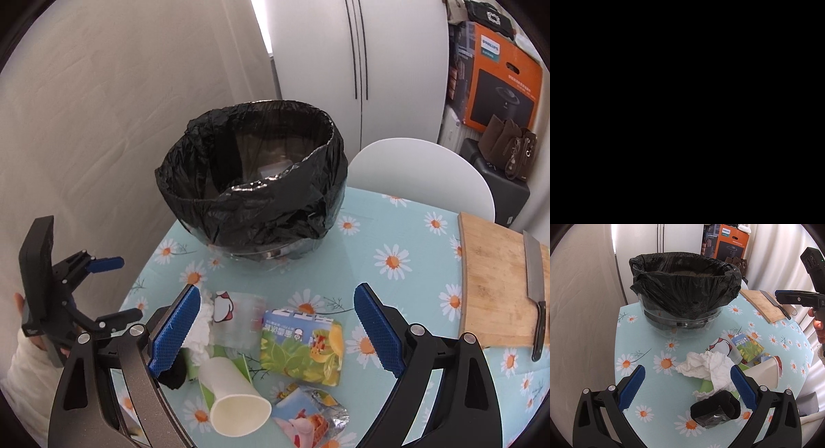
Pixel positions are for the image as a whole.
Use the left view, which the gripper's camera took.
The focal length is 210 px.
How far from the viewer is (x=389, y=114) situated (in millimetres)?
963

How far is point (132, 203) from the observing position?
0.531m

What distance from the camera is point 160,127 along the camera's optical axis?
0.546 metres

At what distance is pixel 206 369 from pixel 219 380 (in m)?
0.042

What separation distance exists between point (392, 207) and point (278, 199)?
293 mm

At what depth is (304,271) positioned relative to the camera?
1.067ft

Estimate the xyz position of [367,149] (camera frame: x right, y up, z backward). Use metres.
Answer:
(0.209, 0.179, -0.422)

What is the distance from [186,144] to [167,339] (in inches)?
12.14

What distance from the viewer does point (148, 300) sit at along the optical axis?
0.343 m

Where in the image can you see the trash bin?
(254, 179)

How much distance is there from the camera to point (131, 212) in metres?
0.533

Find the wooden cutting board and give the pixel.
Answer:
(495, 279)

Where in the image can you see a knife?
[534, 272]

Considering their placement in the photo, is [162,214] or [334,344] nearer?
[334,344]

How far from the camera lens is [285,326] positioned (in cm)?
23.6

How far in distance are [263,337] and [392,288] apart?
19.9 centimetres

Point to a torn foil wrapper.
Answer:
(309, 414)

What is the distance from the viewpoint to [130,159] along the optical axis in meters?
0.483

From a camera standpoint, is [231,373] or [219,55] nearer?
[231,373]

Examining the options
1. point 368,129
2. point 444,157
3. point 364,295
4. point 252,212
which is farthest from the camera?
point 368,129

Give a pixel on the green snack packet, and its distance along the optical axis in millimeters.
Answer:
(303,344), 224 millimeters

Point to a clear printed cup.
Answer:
(237, 322)

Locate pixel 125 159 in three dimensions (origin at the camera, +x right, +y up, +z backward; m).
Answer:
(-0.423, 0.199, -0.470)
